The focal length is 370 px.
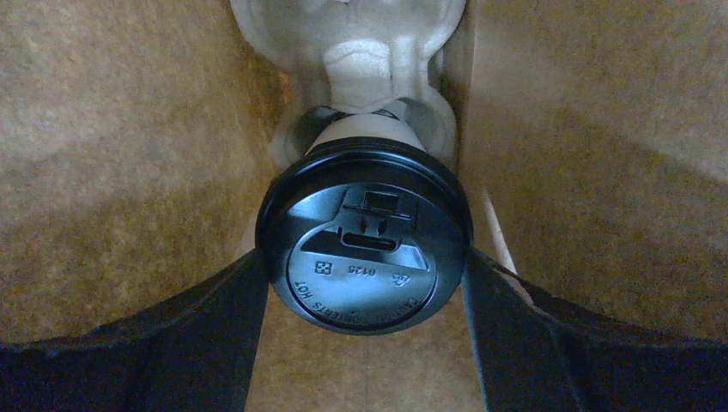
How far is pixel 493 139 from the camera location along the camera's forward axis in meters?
0.170

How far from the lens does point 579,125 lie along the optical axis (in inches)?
4.37

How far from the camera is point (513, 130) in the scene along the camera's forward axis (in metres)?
0.151

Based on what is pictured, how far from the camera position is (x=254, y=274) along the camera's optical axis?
0.396 feet

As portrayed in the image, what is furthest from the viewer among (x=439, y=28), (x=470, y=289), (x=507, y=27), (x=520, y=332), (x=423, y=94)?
(x=423, y=94)

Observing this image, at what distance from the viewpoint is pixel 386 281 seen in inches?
5.53

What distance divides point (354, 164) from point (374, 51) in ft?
0.221

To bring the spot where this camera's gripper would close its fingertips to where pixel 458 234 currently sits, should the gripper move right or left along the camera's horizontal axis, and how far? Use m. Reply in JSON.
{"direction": "right", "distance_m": 0.033}

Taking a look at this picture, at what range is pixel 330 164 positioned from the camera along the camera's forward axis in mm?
133

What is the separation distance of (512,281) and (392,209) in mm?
46

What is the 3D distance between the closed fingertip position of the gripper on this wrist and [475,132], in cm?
8.7

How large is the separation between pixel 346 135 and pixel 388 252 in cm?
5.7

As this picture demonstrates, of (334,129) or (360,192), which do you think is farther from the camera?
(334,129)

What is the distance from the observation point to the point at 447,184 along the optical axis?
0.135 meters

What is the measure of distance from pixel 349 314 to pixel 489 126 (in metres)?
0.105

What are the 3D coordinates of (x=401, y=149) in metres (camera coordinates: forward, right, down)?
(0.132, 0.011, -0.020)

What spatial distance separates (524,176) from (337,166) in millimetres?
73

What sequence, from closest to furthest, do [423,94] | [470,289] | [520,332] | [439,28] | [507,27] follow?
[520,332], [470,289], [507,27], [439,28], [423,94]

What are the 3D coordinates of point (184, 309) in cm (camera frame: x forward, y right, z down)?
(8.1, -4.1, 2.2)

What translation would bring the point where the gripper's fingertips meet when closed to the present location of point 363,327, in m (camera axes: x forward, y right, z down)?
(0.000, -0.001, 0.030)

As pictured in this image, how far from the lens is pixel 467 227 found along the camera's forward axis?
138 millimetres

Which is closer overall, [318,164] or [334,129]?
[318,164]

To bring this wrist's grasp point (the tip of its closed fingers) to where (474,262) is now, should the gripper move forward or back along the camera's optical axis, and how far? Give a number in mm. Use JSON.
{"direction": "back", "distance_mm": 19}

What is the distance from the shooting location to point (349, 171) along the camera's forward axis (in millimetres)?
129

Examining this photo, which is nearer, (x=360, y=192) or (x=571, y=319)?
(x=571, y=319)

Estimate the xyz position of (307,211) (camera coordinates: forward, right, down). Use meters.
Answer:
(0.128, -0.021, 0.001)
